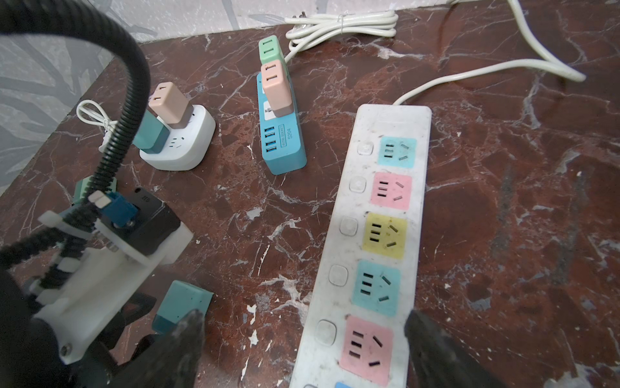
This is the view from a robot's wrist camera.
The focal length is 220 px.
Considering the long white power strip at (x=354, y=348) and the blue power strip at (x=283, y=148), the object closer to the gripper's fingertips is the long white power strip.
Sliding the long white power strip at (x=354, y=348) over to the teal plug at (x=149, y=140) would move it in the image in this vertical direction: up.
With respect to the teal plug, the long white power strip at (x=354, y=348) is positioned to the right in the frame.
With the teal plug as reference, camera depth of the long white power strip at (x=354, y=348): closer.
